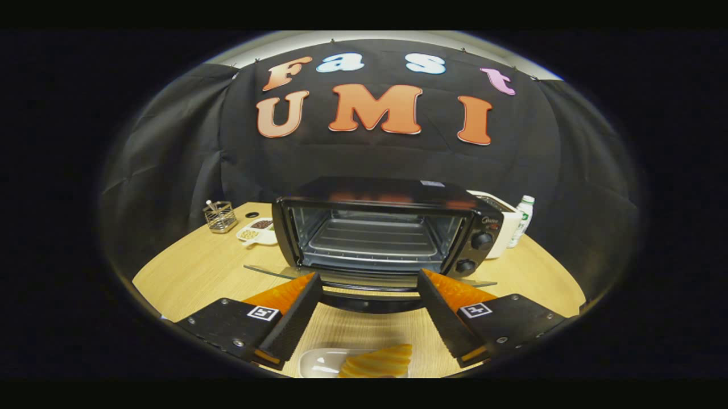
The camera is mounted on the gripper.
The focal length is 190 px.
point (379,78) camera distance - 0.574 m
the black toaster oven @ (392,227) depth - 0.462 m
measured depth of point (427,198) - 0.313 m
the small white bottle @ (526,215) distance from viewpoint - 0.390 m
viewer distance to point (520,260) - 0.391 m
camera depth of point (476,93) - 0.537 m
